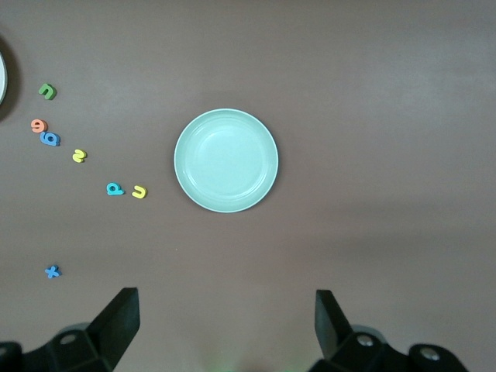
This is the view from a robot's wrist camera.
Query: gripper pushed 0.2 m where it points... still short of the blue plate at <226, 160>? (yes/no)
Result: yes
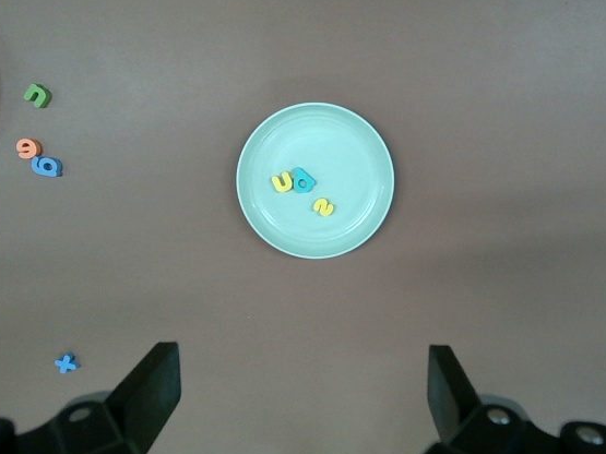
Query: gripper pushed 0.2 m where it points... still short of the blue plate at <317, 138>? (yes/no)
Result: yes
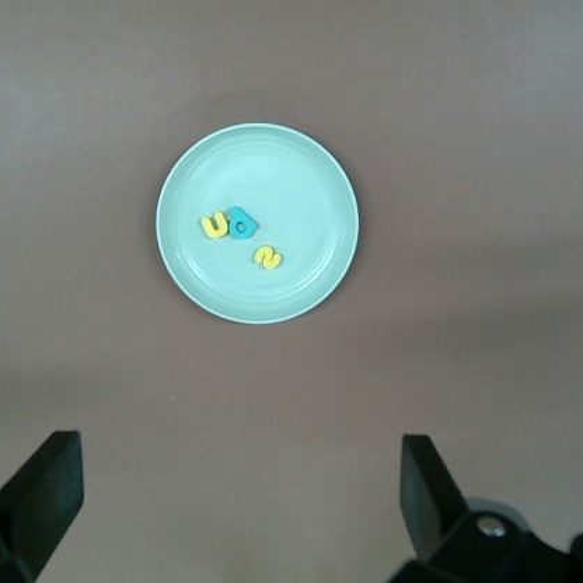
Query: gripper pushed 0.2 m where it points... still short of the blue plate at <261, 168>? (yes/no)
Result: yes
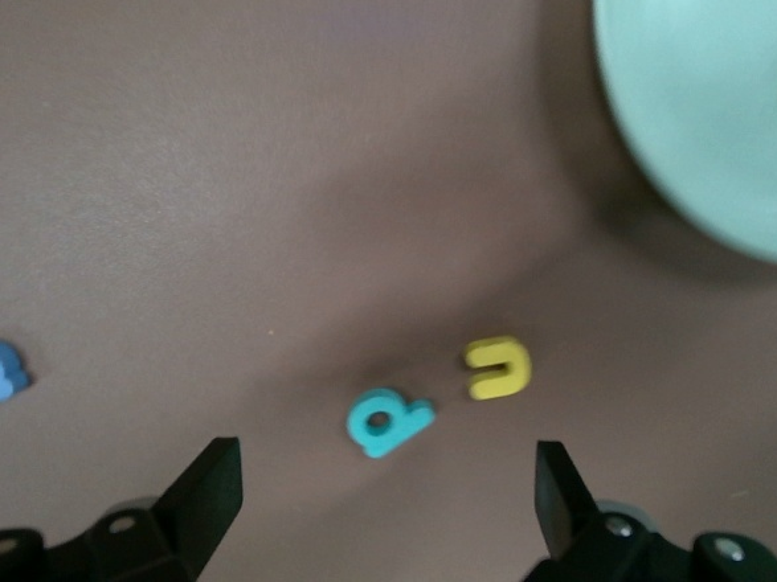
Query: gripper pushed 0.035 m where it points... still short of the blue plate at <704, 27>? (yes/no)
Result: yes
